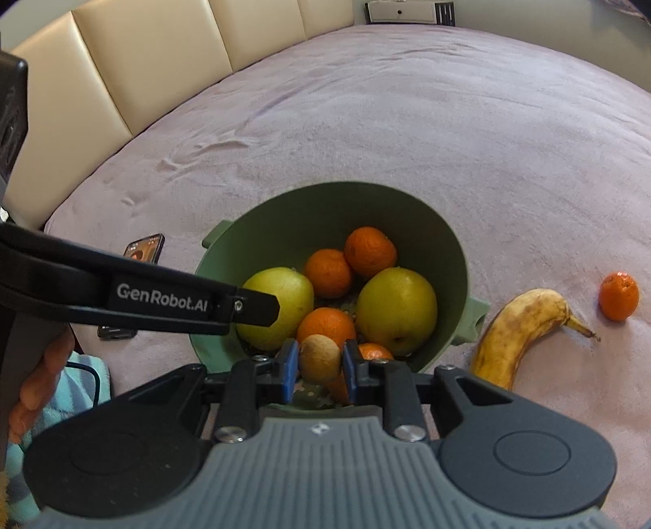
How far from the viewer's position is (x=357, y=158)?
40.4 centimetres

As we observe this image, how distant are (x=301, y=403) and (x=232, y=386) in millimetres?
159

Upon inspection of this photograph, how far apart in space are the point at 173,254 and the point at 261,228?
0.166 meters

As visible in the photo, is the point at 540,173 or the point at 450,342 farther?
the point at 540,173

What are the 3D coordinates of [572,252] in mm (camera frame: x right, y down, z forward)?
(265, -23, 240)

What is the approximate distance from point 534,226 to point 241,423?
33.9 cm

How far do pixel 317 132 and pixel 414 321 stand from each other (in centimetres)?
39.7

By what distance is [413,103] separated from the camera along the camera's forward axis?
0.495m

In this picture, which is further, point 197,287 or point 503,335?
point 503,335

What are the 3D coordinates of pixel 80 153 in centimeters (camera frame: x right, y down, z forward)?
(-73.2, -37.1, 66.0)

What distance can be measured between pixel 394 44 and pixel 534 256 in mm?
1002

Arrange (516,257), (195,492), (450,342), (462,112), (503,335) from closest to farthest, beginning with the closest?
(195,492) < (450,342) < (503,335) < (516,257) < (462,112)

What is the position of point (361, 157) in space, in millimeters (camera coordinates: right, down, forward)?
(57, -164, 404)

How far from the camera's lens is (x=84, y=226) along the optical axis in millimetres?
508

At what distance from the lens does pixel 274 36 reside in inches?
39.55

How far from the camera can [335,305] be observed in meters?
0.274

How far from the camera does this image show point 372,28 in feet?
3.766

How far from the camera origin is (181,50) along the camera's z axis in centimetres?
75.2

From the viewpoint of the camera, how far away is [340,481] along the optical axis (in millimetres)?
44

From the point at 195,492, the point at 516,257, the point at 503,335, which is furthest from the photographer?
the point at 516,257

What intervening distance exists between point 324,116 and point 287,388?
53.8 cm

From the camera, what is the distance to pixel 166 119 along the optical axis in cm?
79.7
